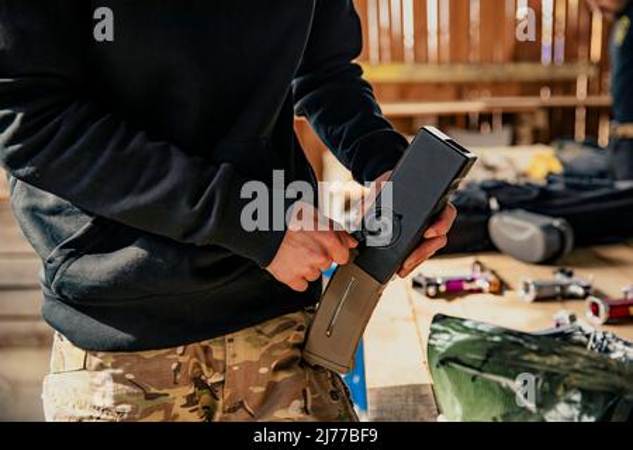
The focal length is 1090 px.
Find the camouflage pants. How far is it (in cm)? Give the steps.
Pixel: (197, 380)
Opposite edges: (45, 386), (338, 377)
Apparent size = √((338 - 45)² + (386 - 377)²) = 293 px
True size ≈ 34.6 cm
Distance from the camera = focal length × true size / apparent size = 1090 × 34.6 / 293 = 128.7 cm
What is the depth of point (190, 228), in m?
1.17
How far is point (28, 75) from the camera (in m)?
1.12
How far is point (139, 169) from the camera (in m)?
1.16
